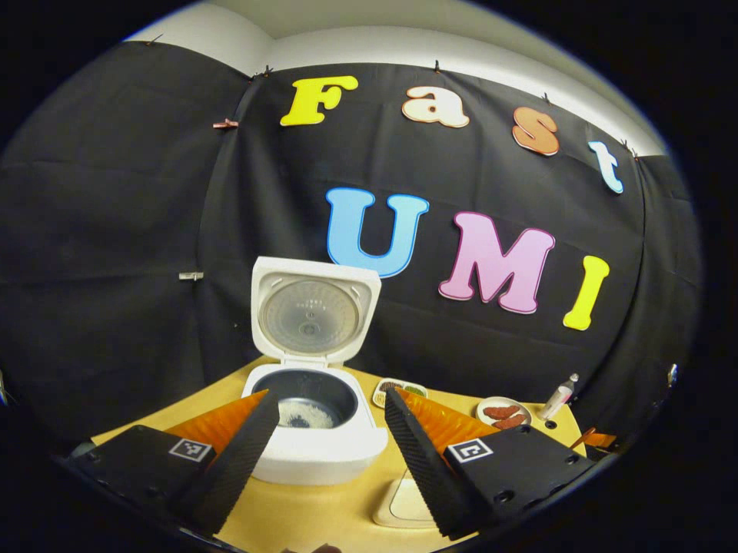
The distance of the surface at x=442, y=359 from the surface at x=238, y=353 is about 79.8 cm.
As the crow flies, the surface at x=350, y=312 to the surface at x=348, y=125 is 75.2 cm.
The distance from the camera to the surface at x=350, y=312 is 48.3 cm.
